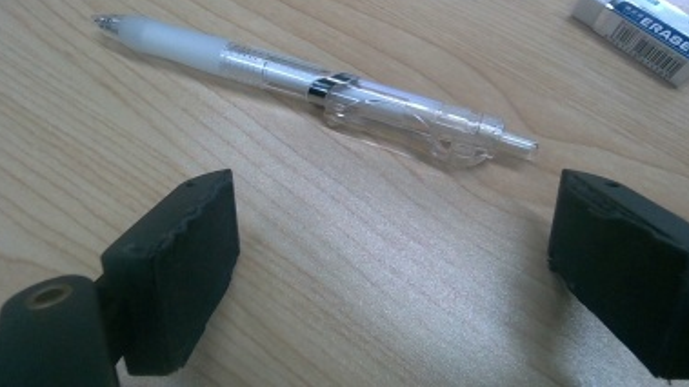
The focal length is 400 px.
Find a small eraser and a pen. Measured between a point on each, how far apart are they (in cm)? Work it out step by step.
Small eraser: pixel (660, 37), depth ≈ 12.3 cm
Pen: pixel (451, 135), depth ≈ 11.0 cm
Gap in the image plane ≈ 7.6 cm
Depth gap = 12.3 - 11.0 = 1.3 cm
Straight-line distance = sqrt(gap in the image plane^2 + depth gap^2) = sqrt(7.6^2 + 1.3^2) = 7.7 cm
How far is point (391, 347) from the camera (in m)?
0.09
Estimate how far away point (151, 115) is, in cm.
12.3
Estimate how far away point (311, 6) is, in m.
0.15
